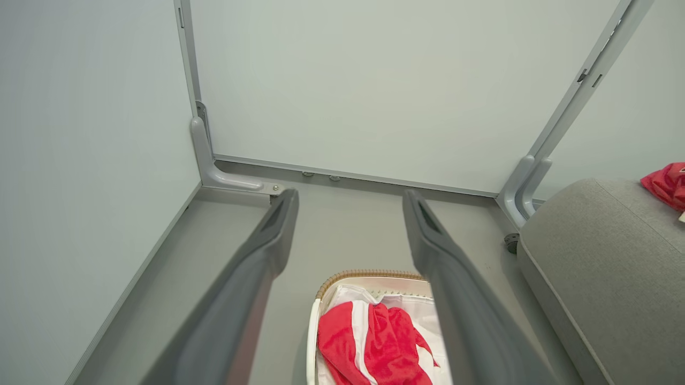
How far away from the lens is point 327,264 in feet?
2.110

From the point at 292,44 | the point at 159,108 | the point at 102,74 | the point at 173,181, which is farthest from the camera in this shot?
the point at 292,44

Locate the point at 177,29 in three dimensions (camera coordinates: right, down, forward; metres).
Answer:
(-0.311, -0.289, 0.474)

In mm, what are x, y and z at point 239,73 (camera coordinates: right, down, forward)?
(-260, -273, 643)

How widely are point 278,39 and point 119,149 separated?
40.5cm

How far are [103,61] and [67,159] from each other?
13.4cm

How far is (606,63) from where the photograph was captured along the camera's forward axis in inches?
25.32

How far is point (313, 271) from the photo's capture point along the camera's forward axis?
623mm

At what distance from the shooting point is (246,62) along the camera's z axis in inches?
24.74

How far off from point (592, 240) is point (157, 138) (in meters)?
0.843

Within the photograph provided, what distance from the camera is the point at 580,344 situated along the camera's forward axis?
0.476 m

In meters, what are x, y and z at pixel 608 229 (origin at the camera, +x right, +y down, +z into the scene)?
(0.496, 0.087, 0.467)

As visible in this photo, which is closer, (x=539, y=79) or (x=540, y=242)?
(x=540, y=242)

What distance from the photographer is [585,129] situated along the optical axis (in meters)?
0.751

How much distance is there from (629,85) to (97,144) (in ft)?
3.890

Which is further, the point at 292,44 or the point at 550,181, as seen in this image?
the point at 550,181

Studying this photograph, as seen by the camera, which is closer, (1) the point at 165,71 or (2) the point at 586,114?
(1) the point at 165,71

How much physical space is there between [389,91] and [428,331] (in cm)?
56.0

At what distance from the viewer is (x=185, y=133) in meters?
0.564

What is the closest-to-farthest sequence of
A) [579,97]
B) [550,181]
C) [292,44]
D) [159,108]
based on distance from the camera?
[159,108]
[292,44]
[579,97]
[550,181]

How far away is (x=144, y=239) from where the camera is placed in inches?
18.47

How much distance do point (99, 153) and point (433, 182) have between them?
81.1 cm

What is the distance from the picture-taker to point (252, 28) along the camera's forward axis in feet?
1.914
